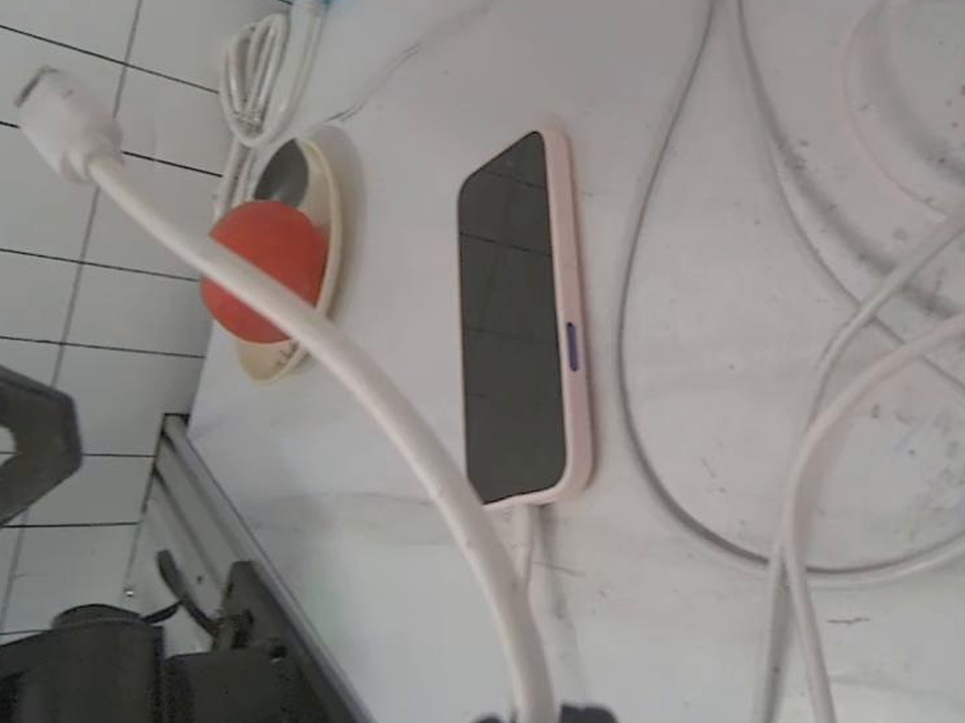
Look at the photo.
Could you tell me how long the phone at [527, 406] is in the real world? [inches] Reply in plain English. Probably 5.9 inches.
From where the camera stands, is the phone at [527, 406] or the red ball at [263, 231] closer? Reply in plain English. The phone is in front.
